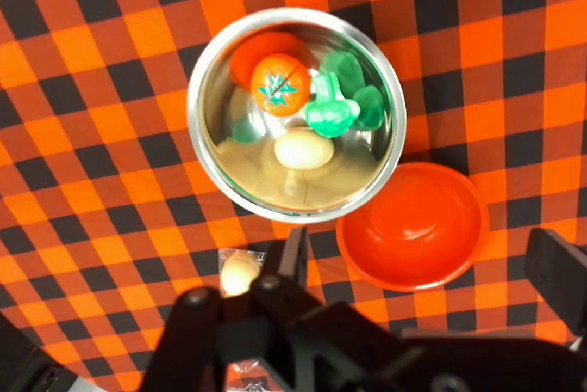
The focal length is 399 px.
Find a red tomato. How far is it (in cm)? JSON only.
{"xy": [280, 87], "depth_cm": 37.0}
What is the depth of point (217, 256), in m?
0.525
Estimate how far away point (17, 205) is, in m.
0.501
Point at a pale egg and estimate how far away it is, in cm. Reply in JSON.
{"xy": [304, 149], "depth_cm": 41.6}
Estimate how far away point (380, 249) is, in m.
0.495
